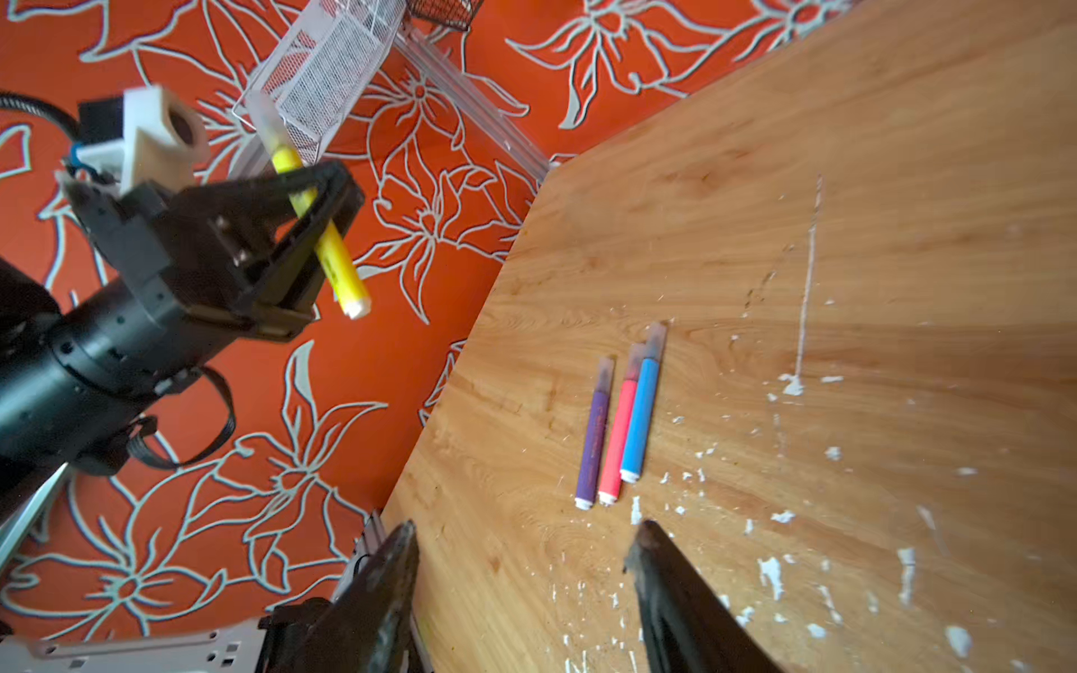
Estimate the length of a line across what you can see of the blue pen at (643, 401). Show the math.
Actual span: about 13.7 cm
Opposite edges: (628, 482), (659, 322)
Span in pixels = sqrt((659 - 628)^2 + (482 - 322)^2) = 163 px
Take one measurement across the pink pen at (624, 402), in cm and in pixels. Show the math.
Actual span: about 13.6 cm
Opposite edges: (606, 505), (635, 343)
Span in pixels = sqrt((635 - 606)^2 + (505 - 343)^2) = 165 px
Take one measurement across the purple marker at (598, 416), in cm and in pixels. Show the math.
Actual span: about 13.7 cm
Opposite edges: (583, 509), (608, 357)
Span in pixels = sqrt((608 - 583)^2 + (509 - 357)^2) = 154 px
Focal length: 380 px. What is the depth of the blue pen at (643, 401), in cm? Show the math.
Depth = focal length * actual span / span in pixels = 380 * 13.7 / 163 = 31.9 cm
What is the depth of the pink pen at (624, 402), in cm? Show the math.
Depth = focal length * actual span / span in pixels = 380 * 13.6 / 165 = 31.3 cm
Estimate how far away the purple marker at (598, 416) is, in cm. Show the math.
Depth = focal length * actual span / span in pixels = 380 * 13.7 / 154 = 33.8 cm
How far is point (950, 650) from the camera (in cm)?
15.6
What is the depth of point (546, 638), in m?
0.303
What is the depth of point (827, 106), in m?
0.329
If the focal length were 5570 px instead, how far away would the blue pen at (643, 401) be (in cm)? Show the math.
Depth = focal length * actual span / span in pixels = 5570 * 13.7 / 163 = 468.2 cm
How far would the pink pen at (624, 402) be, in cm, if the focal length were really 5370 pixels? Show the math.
Depth = focal length * actual span / span in pixels = 5370 * 13.6 / 165 = 442.6 cm
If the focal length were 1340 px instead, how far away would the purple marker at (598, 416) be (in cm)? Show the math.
Depth = focal length * actual span / span in pixels = 1340 * 13.7 / 154 = 119.2 cm
